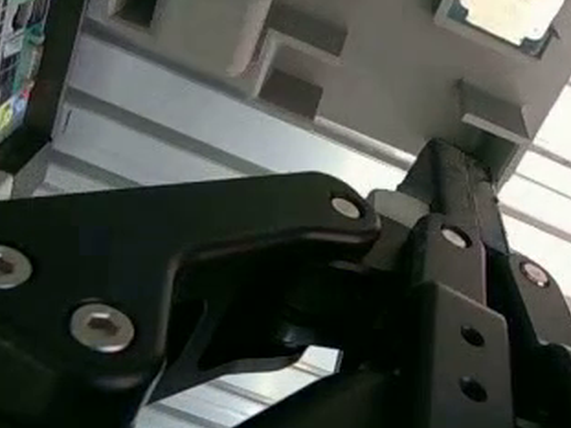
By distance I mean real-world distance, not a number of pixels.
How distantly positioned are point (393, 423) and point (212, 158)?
1.087ft

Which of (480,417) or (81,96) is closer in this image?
(480,417)

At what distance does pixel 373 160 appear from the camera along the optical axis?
0.388 m

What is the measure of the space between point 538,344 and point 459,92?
0.261 metres

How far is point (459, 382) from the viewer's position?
0.081 meters

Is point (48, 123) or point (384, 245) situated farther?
point (48, 123)

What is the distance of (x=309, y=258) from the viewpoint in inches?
4.15

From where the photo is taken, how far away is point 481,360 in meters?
0.085

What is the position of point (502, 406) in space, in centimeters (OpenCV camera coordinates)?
(2.4, 2.2, 7.9)

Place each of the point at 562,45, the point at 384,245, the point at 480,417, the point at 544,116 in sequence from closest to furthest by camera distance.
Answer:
the point at 480,417, the point at 384,245, the point at 562,45, the point at 544,116

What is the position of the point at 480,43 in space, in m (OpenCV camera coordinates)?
(0.090, -0.079, 0.326)

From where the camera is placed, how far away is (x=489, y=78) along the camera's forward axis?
0.346m

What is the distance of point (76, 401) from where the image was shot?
0.229ft

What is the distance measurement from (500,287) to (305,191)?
0.120 ft

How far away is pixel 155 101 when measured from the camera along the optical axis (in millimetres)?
392

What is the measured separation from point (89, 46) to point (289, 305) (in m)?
0.306

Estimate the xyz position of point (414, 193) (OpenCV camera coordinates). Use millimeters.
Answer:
(27, -4, 149)

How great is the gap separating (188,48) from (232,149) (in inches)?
7.08

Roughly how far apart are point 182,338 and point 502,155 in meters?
0.265

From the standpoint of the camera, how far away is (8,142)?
0.373 meters

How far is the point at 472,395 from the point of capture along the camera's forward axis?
0.082 meters

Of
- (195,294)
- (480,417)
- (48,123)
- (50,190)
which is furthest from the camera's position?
(50,190)

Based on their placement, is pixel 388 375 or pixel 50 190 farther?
pixel 50 190
